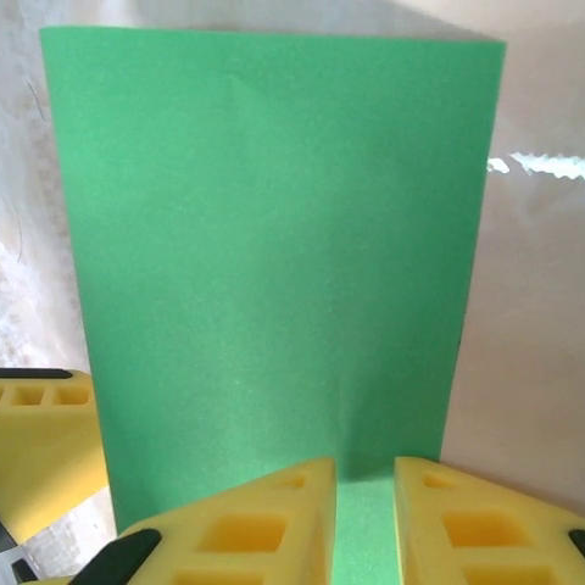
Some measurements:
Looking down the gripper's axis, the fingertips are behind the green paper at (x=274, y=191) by 1.3 centimetres.
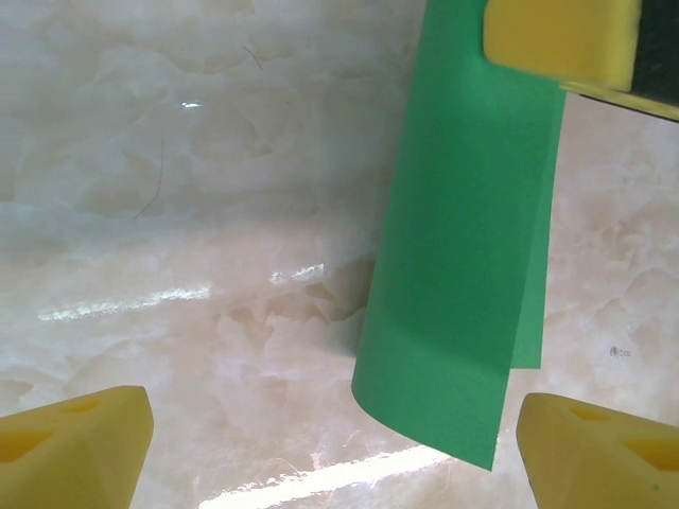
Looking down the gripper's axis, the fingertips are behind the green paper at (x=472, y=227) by 3.7 centimetres.
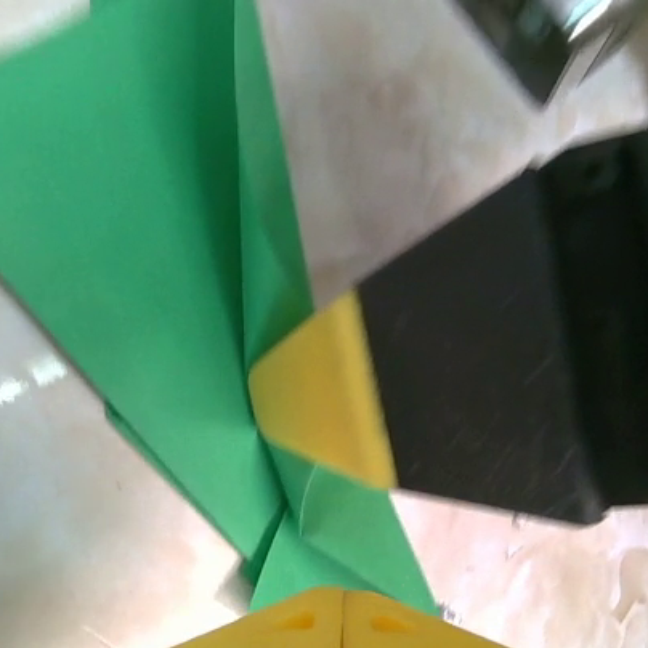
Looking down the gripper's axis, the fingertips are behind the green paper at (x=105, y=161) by 5.5 centimetres.
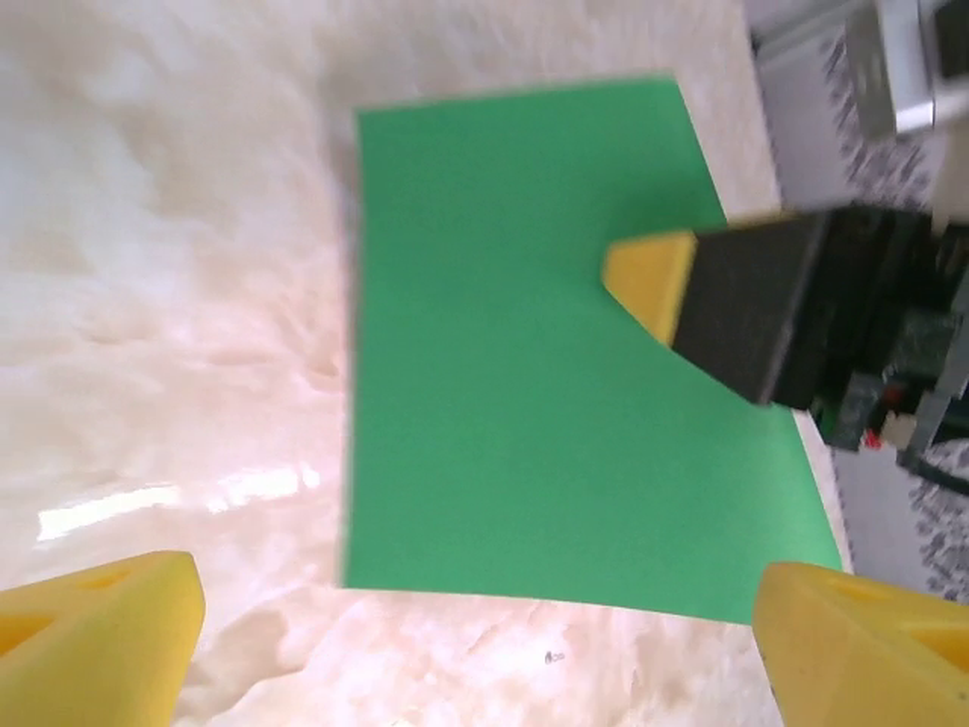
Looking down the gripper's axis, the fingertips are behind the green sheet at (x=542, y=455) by 11.9 centimetres.
